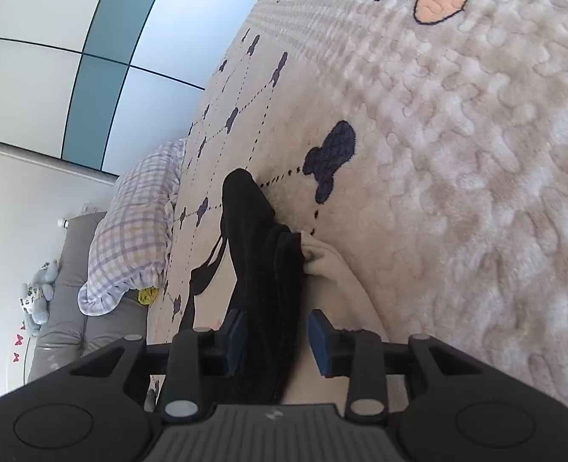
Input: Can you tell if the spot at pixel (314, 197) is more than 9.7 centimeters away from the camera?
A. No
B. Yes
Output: B
